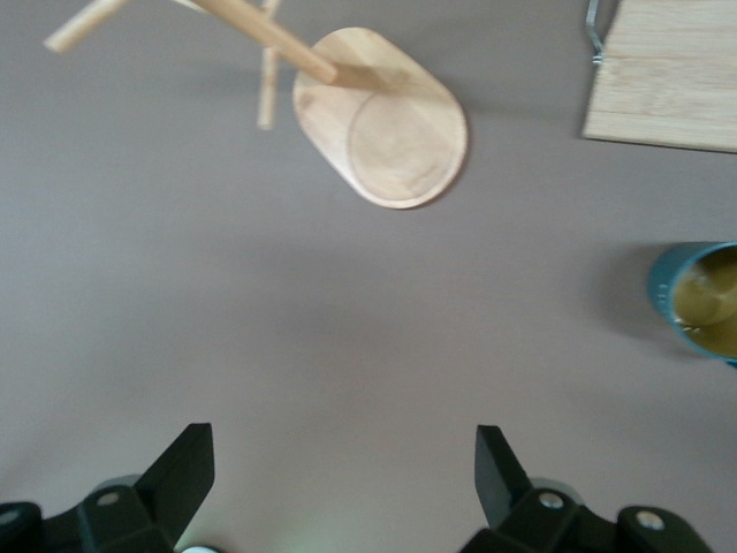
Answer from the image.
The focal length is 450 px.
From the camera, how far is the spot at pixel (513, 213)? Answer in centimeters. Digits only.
43.9
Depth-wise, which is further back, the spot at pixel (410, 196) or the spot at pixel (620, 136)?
spot at pixel (410, 196)
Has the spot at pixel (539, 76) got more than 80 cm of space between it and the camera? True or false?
false
